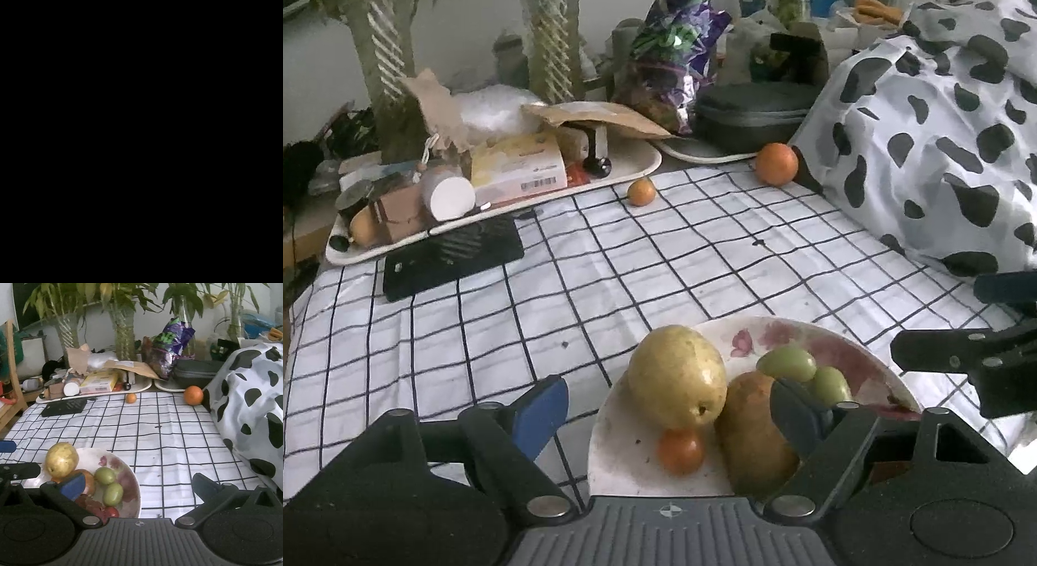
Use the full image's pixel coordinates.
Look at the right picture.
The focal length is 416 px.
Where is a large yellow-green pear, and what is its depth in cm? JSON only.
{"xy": [677, 376], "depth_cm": 19.8}
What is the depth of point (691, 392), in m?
0.20
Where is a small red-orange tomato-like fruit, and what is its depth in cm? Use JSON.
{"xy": [682, 451], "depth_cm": 21.2}
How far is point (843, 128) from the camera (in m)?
0.45
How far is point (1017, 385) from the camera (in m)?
0.10
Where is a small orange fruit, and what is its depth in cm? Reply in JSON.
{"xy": [641, 193], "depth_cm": 43.2}
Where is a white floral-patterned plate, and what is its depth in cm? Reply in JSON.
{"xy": [617, 469], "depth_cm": 21.1}
